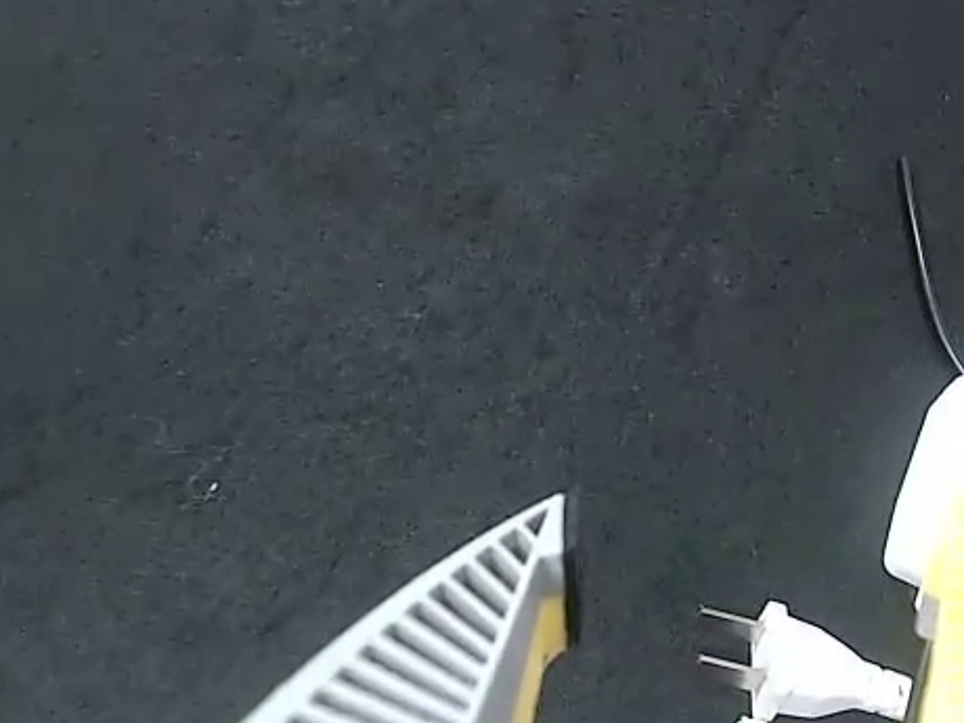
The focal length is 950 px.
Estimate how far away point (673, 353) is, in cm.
24.1
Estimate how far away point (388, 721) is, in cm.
8.6
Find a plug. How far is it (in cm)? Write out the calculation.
Location: (805, 671)
Endpoints: (804, 623), (804, 717)
Apparent size = 717 - 623 = 94 px
Physical size ≈ 1.9 cm
Depth = focal length * physical size / apparent size = 950 * 1.9 / 94 = 19.2 cm
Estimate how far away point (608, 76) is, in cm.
27.6
